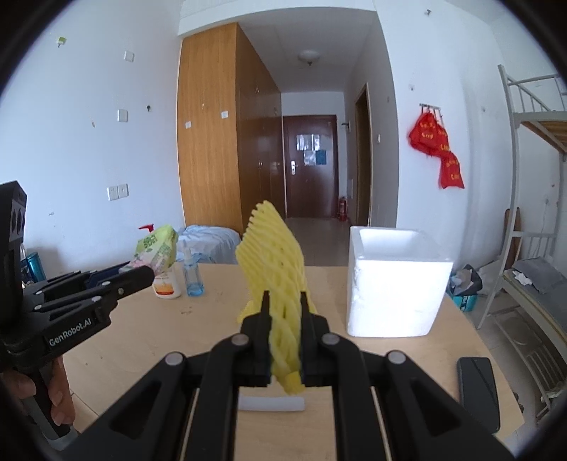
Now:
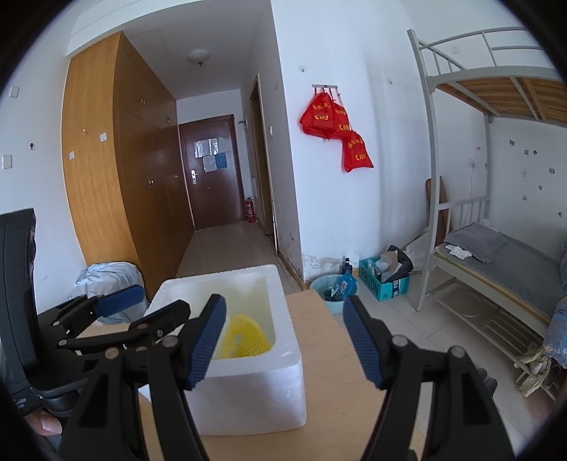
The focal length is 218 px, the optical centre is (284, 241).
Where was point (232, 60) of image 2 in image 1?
[339, 65]
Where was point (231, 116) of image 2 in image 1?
[334, 117]
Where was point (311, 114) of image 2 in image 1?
[418, 130]
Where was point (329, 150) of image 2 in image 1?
[430, 166]
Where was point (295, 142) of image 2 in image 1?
[403, 154]
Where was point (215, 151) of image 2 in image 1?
[316, 147]
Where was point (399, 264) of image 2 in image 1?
[471, 282]
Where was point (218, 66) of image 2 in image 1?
[326, 67]
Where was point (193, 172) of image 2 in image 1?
[293, 163]
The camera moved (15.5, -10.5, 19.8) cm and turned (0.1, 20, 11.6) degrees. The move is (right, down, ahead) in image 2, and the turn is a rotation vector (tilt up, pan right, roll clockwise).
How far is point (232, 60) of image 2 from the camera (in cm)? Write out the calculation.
Same point in image 1: (339, 65)
Lens distortion: too large to triangulate
Depth by eye ≈ 204.9 cm
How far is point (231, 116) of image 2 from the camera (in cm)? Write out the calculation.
Same point in image 1: (334, 117)
Lens distortion: too large to triangulate
Depth by eye ≈ 337.2 cm
